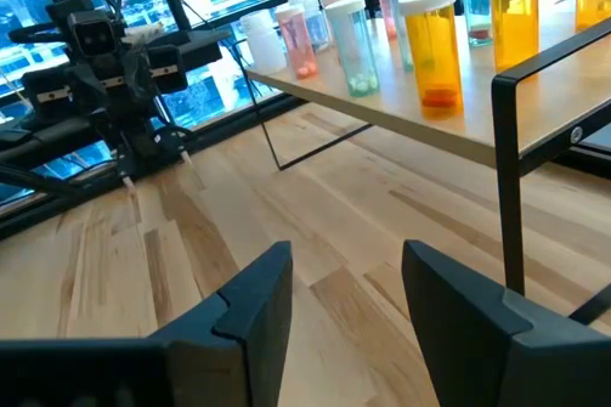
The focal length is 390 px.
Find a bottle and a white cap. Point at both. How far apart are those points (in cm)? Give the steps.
Bottle: at (345, 12), depth ≈ 25.4 cm
White cap: at (425, 0), depth ≈ 18.5 cm
Offset across the image ≈ 4.1 cm
Depth offset = 25.4 − 18.5 = 6.9 cm
Distance = √(offset across the image² + depth offset²) = √(4.1² + 6.9²) = 8.0 cm
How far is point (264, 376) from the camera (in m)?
0.070
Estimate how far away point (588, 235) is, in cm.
31.1
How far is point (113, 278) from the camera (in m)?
0.448
